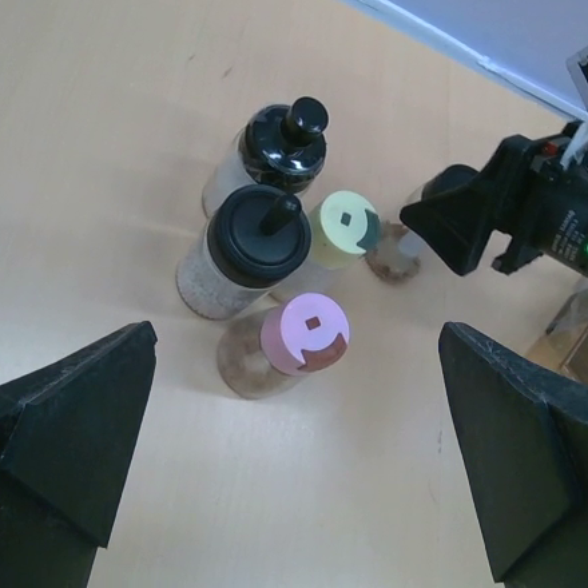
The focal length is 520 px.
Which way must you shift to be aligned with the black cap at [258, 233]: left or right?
Left for the black cap at [258, 233].
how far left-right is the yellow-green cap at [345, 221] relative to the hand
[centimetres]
Estimate: 2.5 cm right.
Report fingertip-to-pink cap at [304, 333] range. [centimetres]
Distance is 16.4 cm.
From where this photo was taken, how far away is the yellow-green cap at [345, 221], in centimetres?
Depth: 35.0 cm.
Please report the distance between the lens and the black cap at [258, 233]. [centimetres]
The depth is 31.3 cm.
